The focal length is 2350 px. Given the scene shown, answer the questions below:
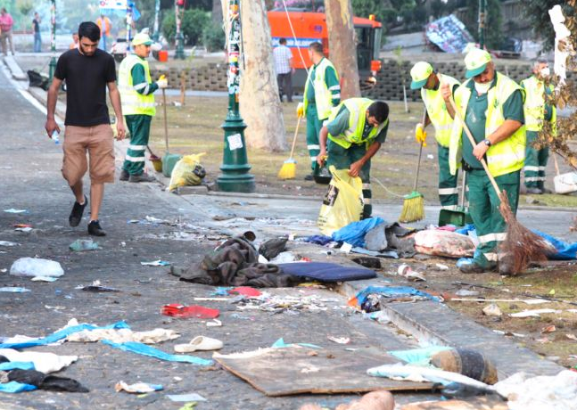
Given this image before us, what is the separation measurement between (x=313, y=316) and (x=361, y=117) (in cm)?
774

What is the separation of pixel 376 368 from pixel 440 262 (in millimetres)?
7848

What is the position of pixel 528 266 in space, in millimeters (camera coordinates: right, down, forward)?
(1896, 483, 18594)

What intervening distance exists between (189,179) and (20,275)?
38.3 ft

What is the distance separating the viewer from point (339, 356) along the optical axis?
41.2ft

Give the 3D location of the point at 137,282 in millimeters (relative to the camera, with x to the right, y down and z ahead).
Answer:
(-1095, 560, 17094)

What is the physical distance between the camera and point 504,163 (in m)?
18.2

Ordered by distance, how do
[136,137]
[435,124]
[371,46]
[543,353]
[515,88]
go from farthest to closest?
[371,46] > [136,137] > [435,124] > [515,88] > [543,353]

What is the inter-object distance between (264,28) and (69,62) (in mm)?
22030

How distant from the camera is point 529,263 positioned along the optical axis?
59.9 feet

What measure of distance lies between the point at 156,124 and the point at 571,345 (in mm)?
36882

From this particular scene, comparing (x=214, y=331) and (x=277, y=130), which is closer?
(x=214, y=331)

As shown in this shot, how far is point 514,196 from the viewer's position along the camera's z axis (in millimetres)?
18453

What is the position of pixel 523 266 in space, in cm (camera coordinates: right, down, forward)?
(179, 47, 1795)

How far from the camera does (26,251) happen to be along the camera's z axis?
1941 cm

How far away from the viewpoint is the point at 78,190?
71.9ft

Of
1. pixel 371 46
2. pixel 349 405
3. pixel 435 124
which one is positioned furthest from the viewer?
pixel 371 46

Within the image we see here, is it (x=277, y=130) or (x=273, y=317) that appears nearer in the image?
(x=273, y=317)

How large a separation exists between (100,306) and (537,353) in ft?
11.7

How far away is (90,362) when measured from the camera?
12203 mm

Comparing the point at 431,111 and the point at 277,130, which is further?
the point at 277,130

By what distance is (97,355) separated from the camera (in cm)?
1249

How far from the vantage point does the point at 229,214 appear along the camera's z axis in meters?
24.8
